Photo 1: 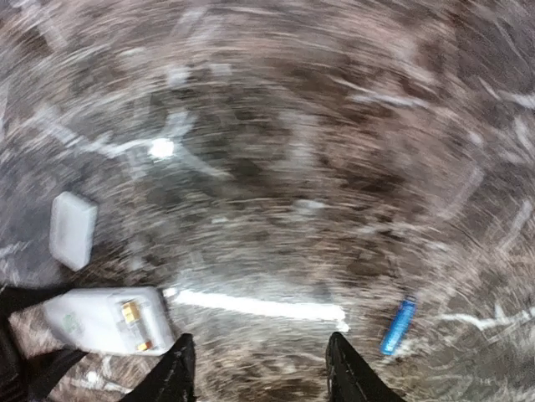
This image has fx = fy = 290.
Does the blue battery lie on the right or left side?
Right.
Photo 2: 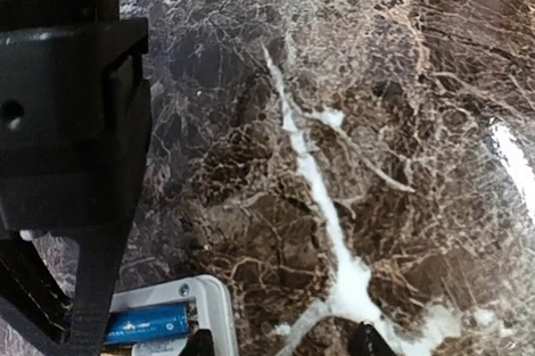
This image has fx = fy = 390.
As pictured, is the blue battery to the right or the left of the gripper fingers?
Left.
